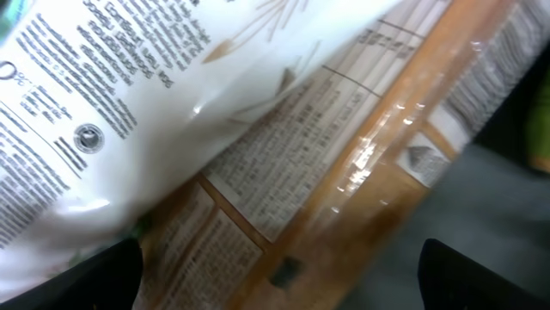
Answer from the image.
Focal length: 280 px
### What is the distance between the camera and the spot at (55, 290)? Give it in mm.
Maybe 62 mm.

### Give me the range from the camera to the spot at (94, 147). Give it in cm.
I'd say 8.5 cm.

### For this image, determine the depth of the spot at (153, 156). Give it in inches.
It's roughly 3.5 in from the lens.

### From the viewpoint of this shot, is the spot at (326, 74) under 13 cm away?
yes

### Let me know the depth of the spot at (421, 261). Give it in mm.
I'd say 85 mm.

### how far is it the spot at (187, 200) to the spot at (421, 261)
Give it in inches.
Just about 3.1 in.

